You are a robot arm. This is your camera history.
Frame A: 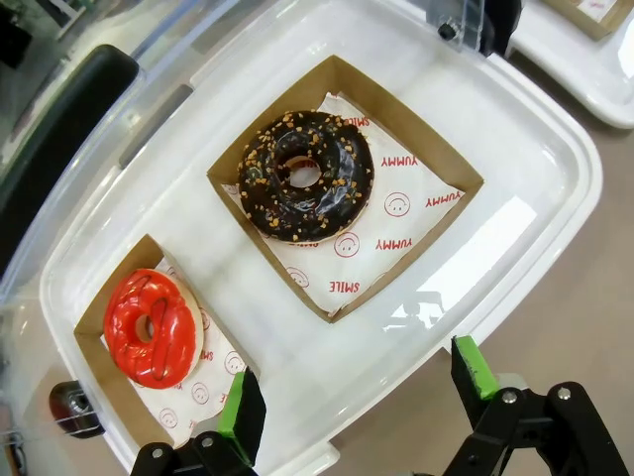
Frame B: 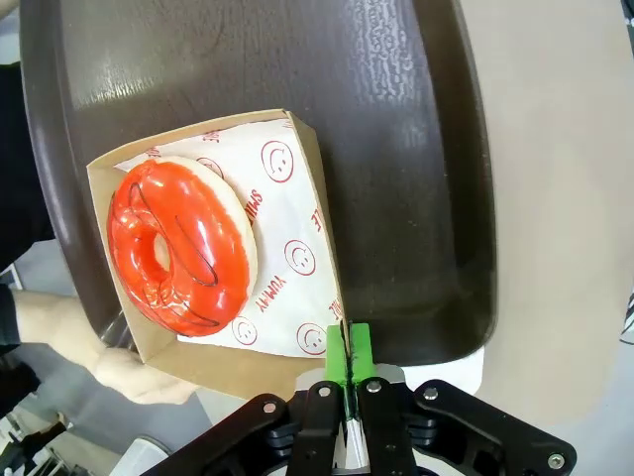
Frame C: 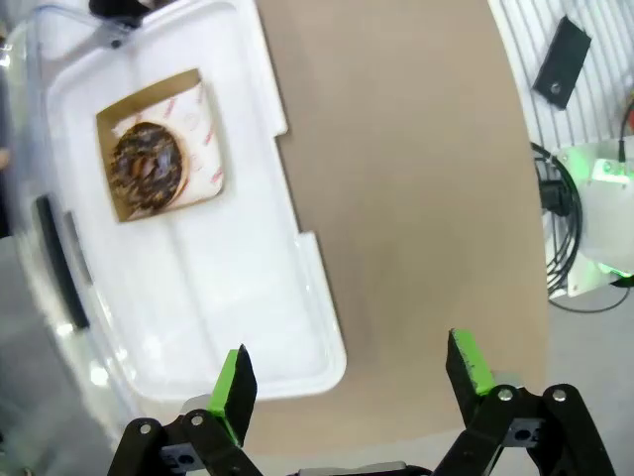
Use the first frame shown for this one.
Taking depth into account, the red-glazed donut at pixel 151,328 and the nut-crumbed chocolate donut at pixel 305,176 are 16.9 centimetres apart.
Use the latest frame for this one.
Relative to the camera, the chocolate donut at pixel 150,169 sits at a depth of 34.4 centimetres.
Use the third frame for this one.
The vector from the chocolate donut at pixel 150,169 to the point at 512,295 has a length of 41.8 centimetres.
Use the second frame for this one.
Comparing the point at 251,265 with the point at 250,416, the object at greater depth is the point at 251,265.
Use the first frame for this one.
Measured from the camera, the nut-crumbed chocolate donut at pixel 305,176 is 24.0 centimetres away.
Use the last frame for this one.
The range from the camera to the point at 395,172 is 34.7 centimetres.
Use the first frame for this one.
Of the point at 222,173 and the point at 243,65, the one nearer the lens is the point at 222,173.
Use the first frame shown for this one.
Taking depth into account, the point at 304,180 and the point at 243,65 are 13.7 centimetres apart.
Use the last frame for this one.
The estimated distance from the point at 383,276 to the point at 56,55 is 51.3 centimetres.
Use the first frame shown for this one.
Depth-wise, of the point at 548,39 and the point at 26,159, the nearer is the point at 26,159.
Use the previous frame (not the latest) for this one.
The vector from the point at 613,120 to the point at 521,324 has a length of 29.4 centimetres.
